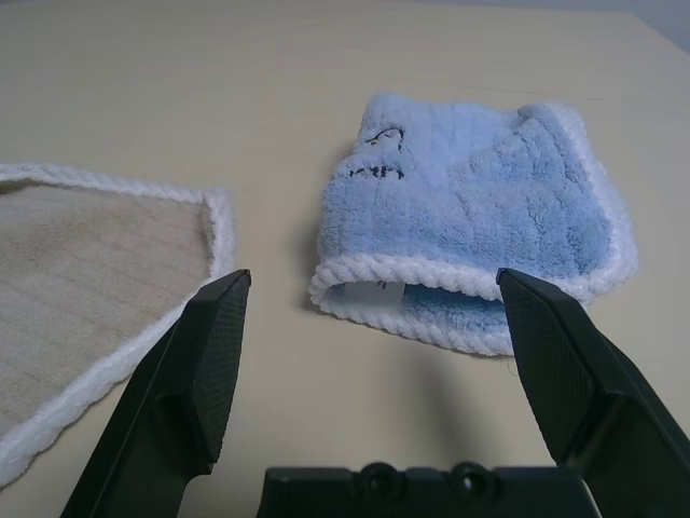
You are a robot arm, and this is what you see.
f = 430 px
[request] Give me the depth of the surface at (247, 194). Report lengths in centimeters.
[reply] It's 25.1 centimeters away.
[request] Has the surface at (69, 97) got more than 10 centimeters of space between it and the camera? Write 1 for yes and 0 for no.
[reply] 1
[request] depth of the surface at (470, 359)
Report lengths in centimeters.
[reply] The depth is 16.8 centimeters.
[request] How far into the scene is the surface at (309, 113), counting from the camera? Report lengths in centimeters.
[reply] The camera is 33.0 centimeters from the surface at (309, 113).
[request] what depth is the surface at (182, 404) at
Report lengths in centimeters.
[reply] About 7.8 centimeters.
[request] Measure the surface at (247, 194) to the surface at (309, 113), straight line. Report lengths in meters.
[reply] ~0.113 meters
